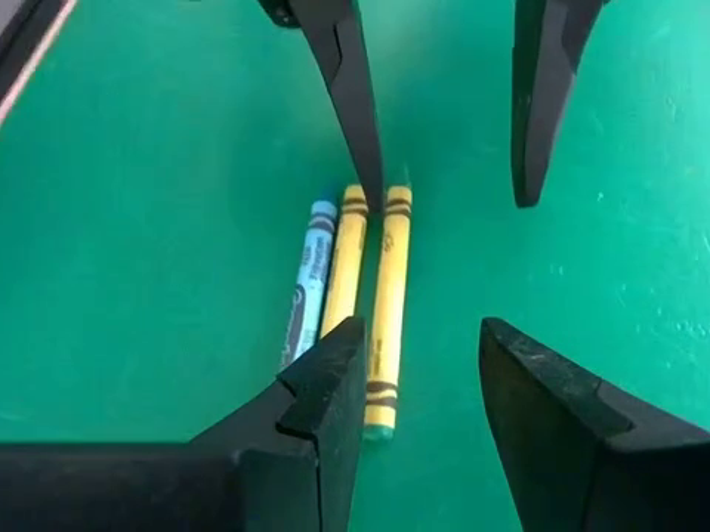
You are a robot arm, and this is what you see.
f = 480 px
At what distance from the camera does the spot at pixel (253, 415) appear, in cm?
It's roughly 6.5 centimetres from the lens.
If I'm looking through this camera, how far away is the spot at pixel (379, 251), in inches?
Its depth is about 6.1 inches.
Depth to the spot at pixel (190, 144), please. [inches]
The spot at pixel (190, 144) sits about 7.2 inches away.
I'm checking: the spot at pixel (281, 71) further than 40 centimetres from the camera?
no
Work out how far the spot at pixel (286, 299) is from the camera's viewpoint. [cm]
Its depth is about 14.9 centimetres.
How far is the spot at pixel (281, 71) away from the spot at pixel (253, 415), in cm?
Straight line: 17.0 centimetres.
